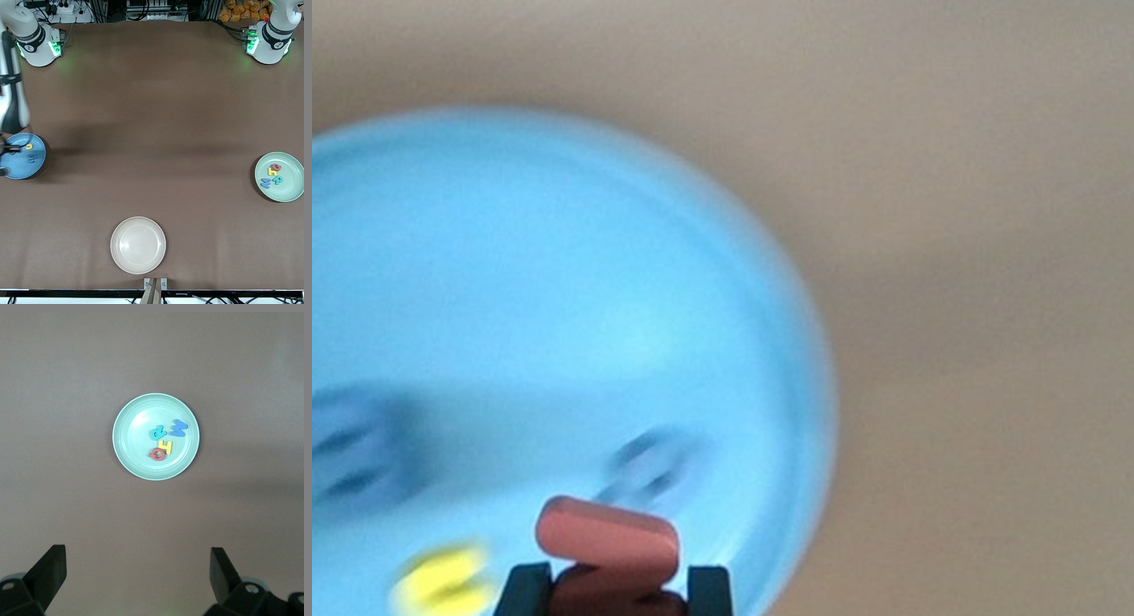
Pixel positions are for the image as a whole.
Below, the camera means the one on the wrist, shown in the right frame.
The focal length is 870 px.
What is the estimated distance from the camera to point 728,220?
241mm

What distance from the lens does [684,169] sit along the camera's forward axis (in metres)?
0.237

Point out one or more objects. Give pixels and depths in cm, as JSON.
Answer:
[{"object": "blue plate", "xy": [449, 315], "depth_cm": 23.2}, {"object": "red letter", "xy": [607, 592], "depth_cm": 15.0}]

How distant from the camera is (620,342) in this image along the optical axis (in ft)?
0.809

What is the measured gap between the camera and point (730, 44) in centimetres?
22.9

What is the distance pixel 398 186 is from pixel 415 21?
0.135ft

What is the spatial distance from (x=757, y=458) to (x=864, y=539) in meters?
0.059

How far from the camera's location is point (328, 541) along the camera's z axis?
0.802 ft

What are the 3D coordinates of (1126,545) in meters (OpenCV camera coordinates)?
(0.149, 0.088, 0.327)

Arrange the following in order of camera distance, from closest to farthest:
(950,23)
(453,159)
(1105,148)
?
(453,159), (950,23), (1105,148)

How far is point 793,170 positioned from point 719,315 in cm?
4.6

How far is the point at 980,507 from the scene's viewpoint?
0.304m

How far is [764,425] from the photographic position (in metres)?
0.261

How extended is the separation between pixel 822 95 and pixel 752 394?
88mm

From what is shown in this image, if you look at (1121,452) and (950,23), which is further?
(1121,452)

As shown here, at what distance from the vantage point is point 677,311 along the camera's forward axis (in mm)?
247

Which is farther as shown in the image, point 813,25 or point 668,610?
point 813,25

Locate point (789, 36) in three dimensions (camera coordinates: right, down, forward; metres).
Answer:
(0.017, -0.073, 0.232)
